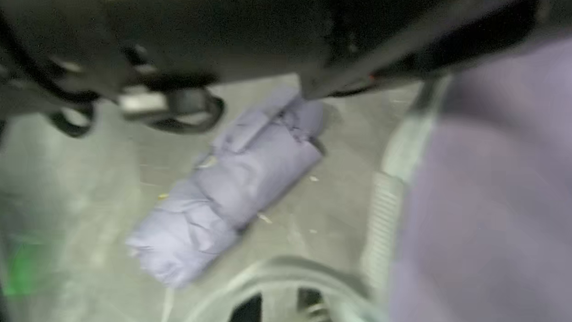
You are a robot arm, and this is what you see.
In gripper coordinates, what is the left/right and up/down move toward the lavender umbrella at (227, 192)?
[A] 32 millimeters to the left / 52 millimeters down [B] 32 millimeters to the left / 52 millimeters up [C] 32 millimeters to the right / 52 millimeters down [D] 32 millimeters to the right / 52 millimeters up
A
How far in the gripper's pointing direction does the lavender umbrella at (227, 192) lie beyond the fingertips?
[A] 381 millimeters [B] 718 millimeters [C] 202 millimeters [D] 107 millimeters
D
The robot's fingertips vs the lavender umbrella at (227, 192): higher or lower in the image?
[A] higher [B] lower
B
